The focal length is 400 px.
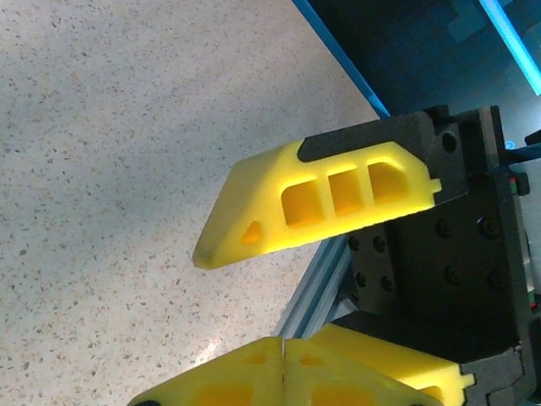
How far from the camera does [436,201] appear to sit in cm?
10.4

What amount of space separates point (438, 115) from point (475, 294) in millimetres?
60

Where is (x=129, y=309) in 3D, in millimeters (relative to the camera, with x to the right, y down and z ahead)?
(-102, 77, 288)

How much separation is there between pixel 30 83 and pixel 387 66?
1.820 ft

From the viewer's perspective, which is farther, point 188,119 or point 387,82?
point 387,82

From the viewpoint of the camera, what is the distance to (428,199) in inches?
4.06

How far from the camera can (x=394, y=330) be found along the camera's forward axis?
137 millimetres

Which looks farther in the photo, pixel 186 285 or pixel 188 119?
pixel 188 119

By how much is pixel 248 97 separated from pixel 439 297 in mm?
375

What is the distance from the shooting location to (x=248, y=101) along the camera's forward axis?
464mm

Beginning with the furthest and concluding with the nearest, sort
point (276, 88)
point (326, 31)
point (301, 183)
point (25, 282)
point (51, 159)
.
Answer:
point (326, 31), point (276, 88), point (51, 159), point (25, 282), point (301, 183)

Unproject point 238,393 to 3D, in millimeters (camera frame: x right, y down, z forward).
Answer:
(-6, 34, 70)

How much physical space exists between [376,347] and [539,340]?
0.168ft

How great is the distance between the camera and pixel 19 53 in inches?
12.14

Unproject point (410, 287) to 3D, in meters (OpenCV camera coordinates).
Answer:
(0.052, 0.032, 0.147)

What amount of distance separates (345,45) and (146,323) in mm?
585

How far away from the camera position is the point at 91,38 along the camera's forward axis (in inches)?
14.03

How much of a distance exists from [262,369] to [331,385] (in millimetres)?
13

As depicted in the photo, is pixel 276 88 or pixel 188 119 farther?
pixel 276 88

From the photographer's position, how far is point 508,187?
0.373ft

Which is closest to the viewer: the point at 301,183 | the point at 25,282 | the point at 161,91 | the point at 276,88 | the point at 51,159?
the point at 301,183

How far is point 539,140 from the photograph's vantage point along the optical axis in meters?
0.199

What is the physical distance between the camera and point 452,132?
0.359ft
